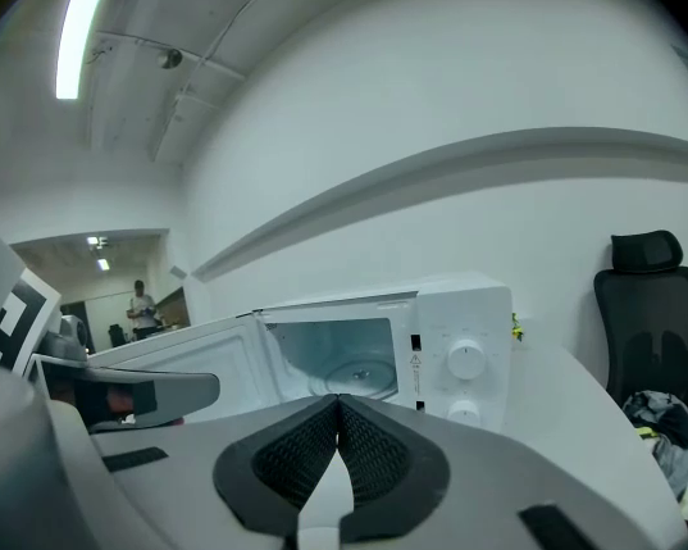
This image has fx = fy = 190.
### What distance separates the surface at (x=474, y=394) from the camera? (Unit: centimetres) Number only.
16.7

### I'd like the distance from the camera to the surface at (x=518, y=268). (Unit: centimetres) Number only.
66.2

### Is the surface at (x=164, y=281) farther from the camera than the surface at (x=417, y=407), or is it the other way around?
surface at (x=164, y=281)

### distance from camera to the surface at (x=213, y=291)? (Unit: centimetres) Number only.
204.0

### how far apart the surface at (x=518, y=268) and the surface at (x=346, y=140)
(Unit: centimetres) Number only.
96.5

### Tell me the distance from the viewpoint to the surface at (x=346, y=140). (Unit: centimetres) Number only.
86.2

### Tell me the distance from the viewpoint to the surface at (x=322, y=391). (Unit: centimetres) Number only.
38.2

